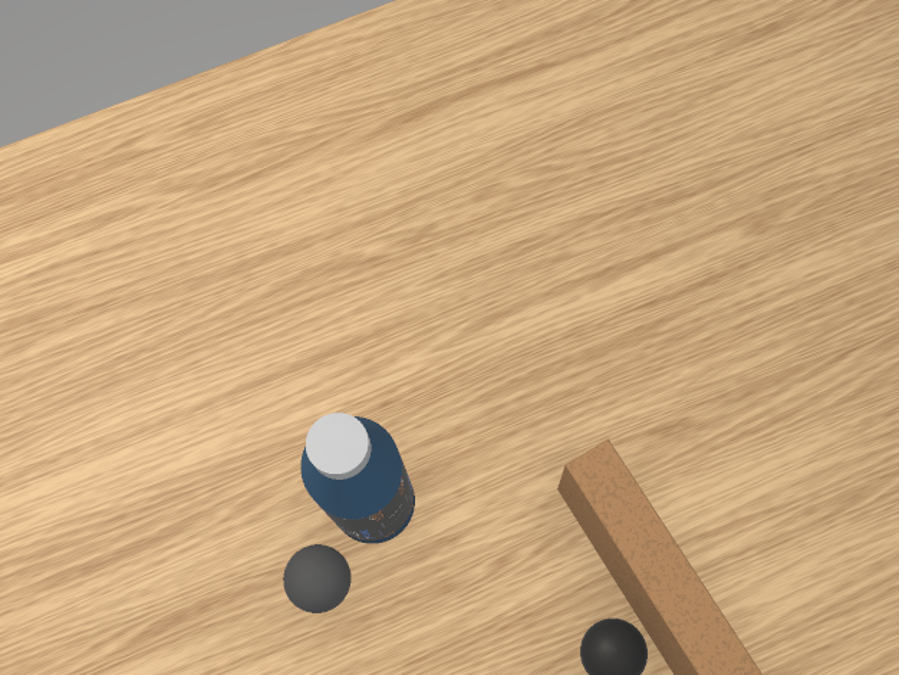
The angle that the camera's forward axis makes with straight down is 19°.
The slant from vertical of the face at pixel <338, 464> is 89°.
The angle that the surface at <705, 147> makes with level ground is 0°.
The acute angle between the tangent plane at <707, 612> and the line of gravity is 90°.
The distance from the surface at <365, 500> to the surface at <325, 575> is 0.095 m.
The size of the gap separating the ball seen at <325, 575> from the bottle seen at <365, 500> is 0.012 m.
